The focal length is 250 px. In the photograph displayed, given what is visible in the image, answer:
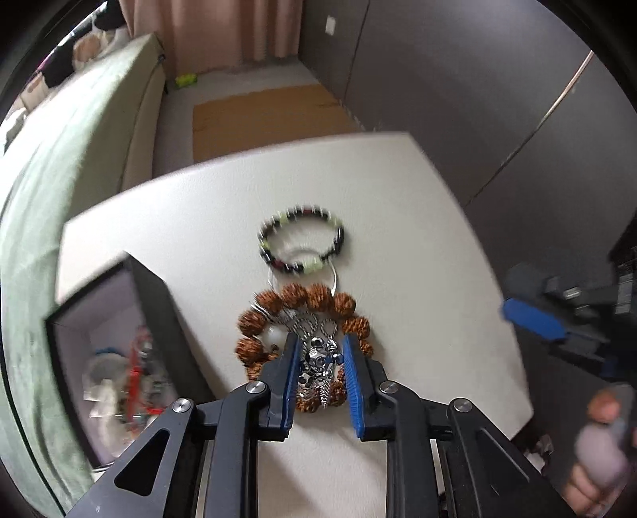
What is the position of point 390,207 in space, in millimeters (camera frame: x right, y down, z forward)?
(62, -62, 207)

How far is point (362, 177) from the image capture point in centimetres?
21.5

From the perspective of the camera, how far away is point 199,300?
0.16 metres

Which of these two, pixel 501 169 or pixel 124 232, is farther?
pixel 501 169

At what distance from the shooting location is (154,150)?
72.3 cm

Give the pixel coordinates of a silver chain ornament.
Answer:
[317, 369]

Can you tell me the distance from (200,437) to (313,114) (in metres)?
1.08

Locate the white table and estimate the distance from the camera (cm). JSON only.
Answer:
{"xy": [398, 223], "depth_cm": 20.3}

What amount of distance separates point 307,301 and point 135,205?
0.19 meters

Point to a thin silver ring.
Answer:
[335, 279]

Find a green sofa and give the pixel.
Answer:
(60, 179)

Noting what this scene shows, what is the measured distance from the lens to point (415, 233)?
0.661ft

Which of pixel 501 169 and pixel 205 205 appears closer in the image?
pixel 205 205

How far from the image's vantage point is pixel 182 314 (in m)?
0.16

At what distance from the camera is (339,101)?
915 mm

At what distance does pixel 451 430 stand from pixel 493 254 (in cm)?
60.1

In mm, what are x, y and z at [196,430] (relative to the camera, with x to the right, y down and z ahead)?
(-41, 51, 63)

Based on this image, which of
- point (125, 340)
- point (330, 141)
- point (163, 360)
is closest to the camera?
point (163, 360)

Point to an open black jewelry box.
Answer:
(116, 352)

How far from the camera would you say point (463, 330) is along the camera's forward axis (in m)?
0.18

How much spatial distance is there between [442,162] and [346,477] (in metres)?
0.71

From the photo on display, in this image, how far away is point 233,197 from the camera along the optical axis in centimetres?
19.3

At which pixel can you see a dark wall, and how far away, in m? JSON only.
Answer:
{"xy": [477, 100], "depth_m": 0.362}
